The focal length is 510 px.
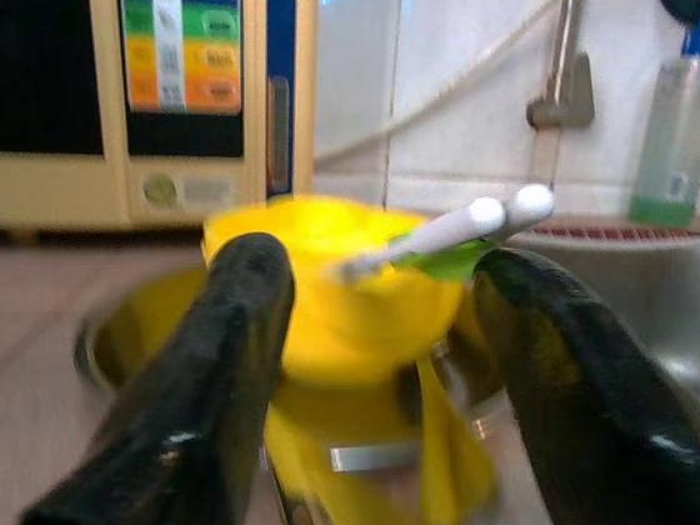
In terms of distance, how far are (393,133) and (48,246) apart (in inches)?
12.72

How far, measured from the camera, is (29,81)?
0.29 meters

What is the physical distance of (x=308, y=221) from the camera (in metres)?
0.27

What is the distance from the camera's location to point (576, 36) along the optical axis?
49.9cm

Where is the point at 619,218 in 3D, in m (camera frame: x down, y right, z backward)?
(-0.050, 0.306, -0.567)

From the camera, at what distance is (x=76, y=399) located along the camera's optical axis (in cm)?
18.6

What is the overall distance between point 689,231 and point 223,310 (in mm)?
589

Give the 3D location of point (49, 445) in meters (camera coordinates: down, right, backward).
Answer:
(0.058, -0.095, -0.162)

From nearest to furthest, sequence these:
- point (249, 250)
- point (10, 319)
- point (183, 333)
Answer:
point (183, 333)
point (249, 250)
point (10, 319)

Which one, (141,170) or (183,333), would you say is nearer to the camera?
(183,333)

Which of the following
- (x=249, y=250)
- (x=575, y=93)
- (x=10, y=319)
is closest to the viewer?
(x=249, y=250)

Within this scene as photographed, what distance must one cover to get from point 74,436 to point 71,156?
0.657 ft

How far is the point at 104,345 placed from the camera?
0.17 m

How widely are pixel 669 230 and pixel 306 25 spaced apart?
43.6 centimetres

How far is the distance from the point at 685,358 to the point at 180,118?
0.53 m

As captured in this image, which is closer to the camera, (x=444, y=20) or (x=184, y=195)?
(x=184, y=195)

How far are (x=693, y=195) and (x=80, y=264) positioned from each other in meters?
0.57

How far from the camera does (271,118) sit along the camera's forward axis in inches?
12.82

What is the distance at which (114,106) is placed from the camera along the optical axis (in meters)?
0.30

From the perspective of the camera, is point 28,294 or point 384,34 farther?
point 384,34

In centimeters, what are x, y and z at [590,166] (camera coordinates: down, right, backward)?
(-10.8, 27.0, -56.0)

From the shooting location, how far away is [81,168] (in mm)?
308

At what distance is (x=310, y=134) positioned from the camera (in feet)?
1.12
